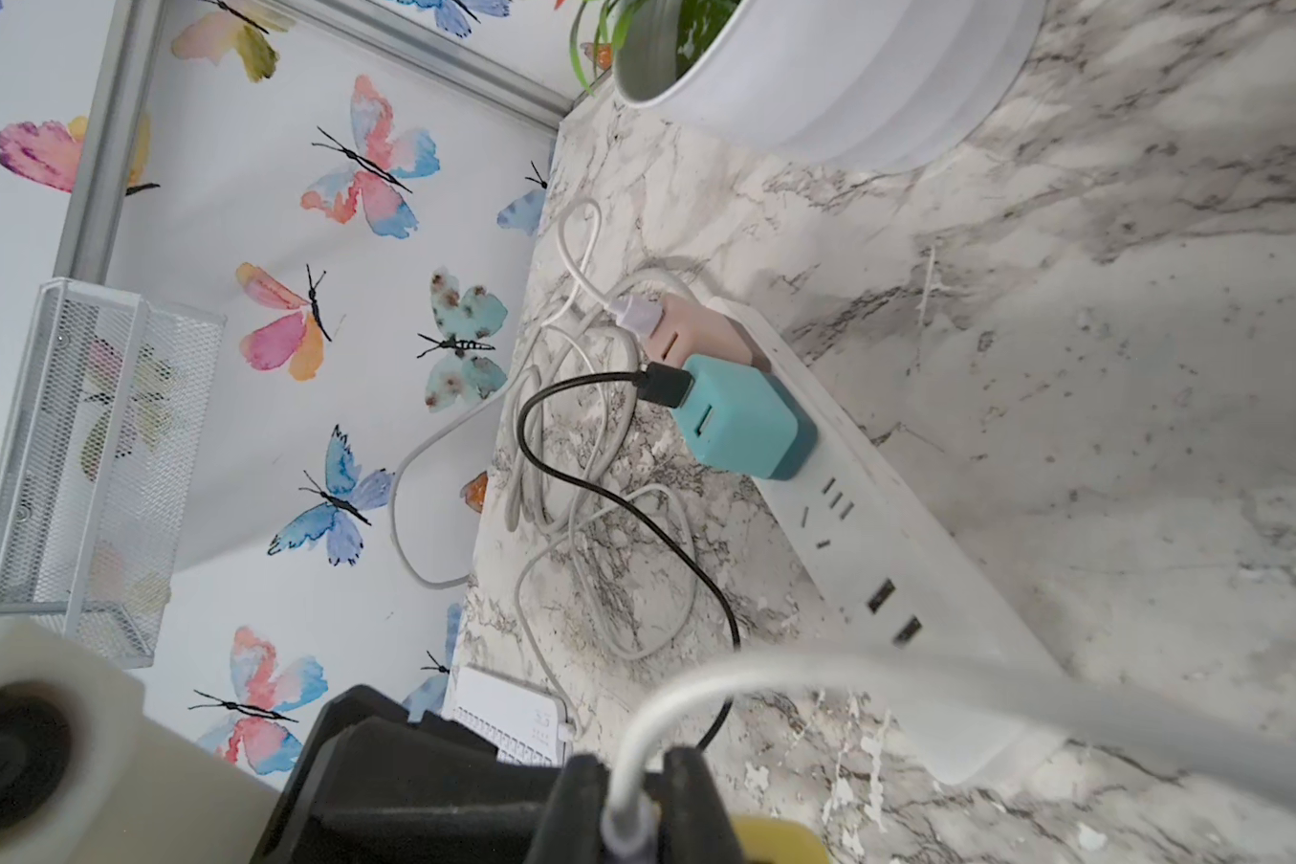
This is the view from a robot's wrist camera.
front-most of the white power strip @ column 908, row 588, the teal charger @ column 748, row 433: white power strip
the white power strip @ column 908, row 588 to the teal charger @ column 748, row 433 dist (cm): 7.0
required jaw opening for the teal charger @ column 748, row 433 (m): 0.053
